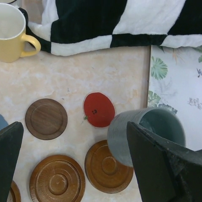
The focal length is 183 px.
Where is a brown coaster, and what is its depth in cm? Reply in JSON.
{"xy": [107, 166], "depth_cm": 38.6}
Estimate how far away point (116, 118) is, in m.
0.343
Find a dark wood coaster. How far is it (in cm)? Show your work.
Location: (46, 119)
Edges: (24, 119), (67, 119)
Span in the image = 67 − 24 = 43 px
Actual span ≈ 9.1 cm
Distance from the camera = focal length × actual span / span in the image = 183 × 9.1 / 43 = 38.7 cm
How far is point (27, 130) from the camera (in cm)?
37.6
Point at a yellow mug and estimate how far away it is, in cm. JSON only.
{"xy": [3, 31], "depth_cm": 38.6}
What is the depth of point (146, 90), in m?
0.480
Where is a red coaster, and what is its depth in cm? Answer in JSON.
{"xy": [99, 109], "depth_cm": 43.0}
